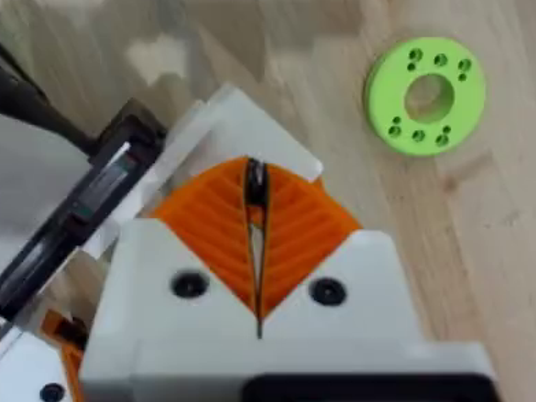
Input: Jaw opening for the green disc seen at x=421, y=128, in cm?
Output: 9.0 cm
